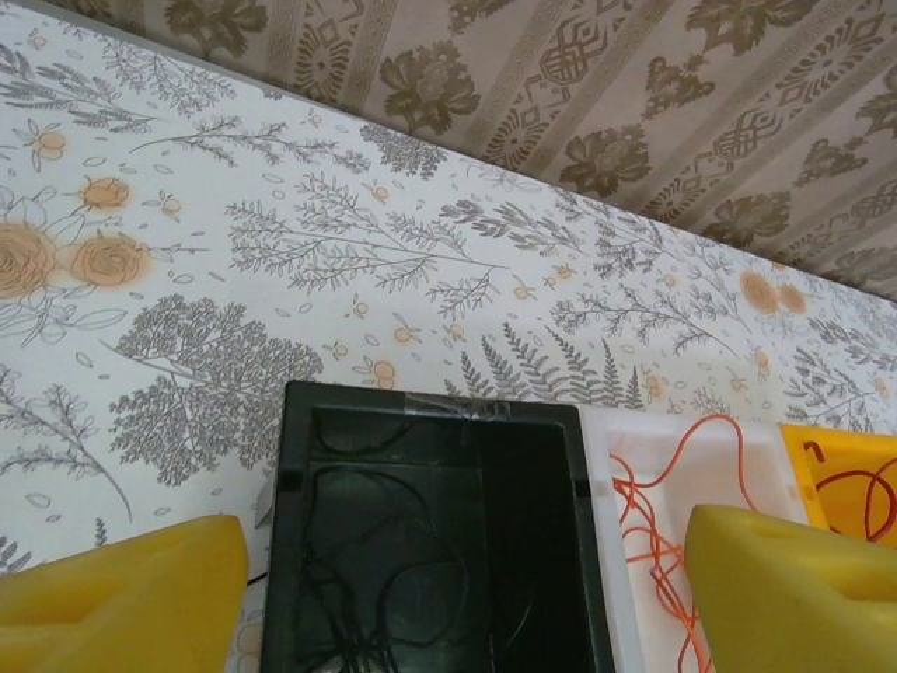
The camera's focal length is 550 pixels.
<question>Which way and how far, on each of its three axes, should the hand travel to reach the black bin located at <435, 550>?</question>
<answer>1.1 cm left, 13.1 cm down, 11.8 cm forward</answer>
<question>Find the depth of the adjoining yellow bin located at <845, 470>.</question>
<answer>30.4 cm</answer>
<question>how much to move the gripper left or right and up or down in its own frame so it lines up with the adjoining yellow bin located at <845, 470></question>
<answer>21.9 cm right, 12.8 cm down</answer>
